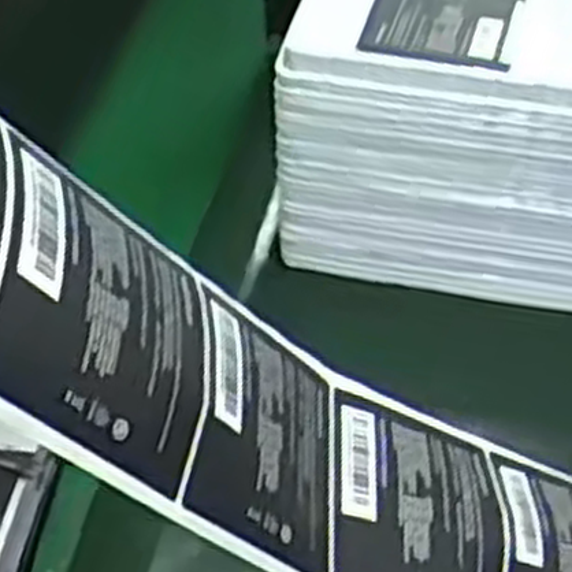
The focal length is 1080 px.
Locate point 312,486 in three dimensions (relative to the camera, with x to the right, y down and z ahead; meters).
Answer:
(0.009, 0.068, 0.362)

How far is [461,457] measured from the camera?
42.4cm

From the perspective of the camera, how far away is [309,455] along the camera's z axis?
0.368 m

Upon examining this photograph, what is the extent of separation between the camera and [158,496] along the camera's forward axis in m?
0.295

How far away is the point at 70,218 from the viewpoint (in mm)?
292

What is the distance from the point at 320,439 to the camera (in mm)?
380

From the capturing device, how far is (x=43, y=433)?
0.265 meters

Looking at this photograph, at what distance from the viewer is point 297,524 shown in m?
0.346

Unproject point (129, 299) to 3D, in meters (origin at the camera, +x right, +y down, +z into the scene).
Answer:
(-0.043, 0.004, 0.299)

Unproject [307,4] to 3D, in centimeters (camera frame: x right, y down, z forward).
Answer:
(1.6, -20.3, 80.7)

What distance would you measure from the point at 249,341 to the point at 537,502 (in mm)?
158

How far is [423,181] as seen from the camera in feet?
2.157

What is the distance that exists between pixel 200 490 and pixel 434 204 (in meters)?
0.393

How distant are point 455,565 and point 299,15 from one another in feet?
1.694

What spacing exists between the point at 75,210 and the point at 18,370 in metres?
0.055

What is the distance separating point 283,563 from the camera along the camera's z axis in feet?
1.102

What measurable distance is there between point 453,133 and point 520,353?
0.161 metres
